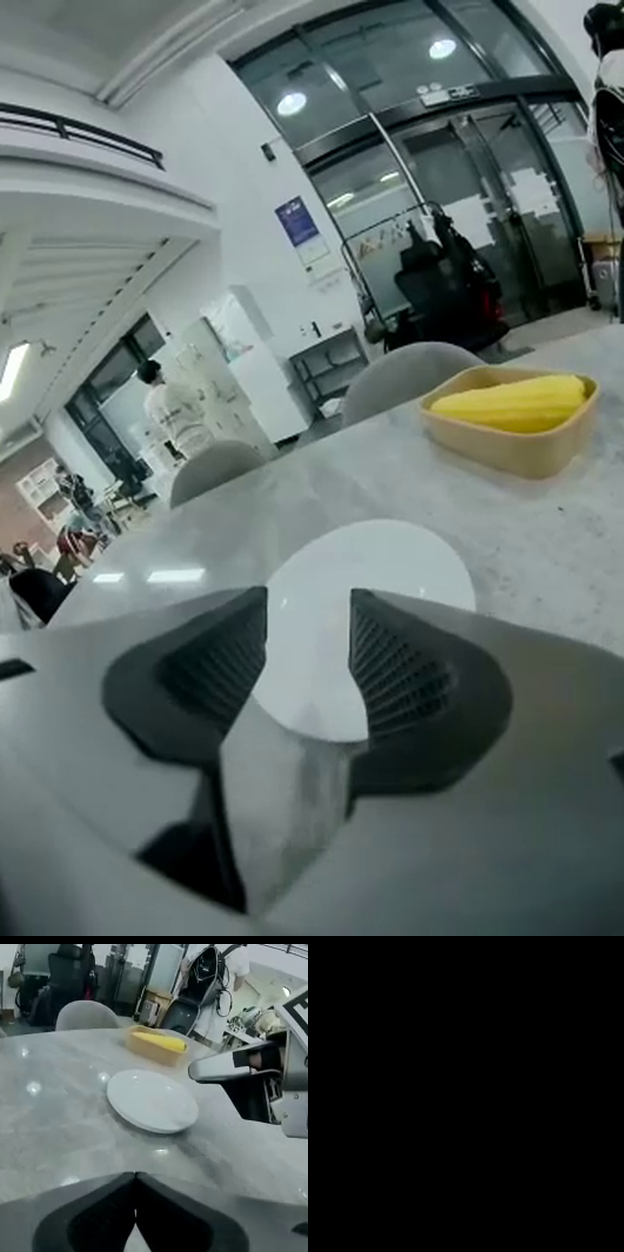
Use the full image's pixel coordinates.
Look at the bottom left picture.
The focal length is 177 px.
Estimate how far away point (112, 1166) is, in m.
0.19
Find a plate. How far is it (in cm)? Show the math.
Location: (153, 1100)
Endpoints: (107, 1084), (197, 1120)
Size in pixels = √((197 - 107)² + (1120 - 1084)²) = 97 px
Physical size ≈ 16.4 cm
Depth = focal length × physical size / size in pixels = 177 × 16.4 / 97 = 29.9 cm
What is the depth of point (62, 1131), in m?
0.21
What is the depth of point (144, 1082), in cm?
34.6
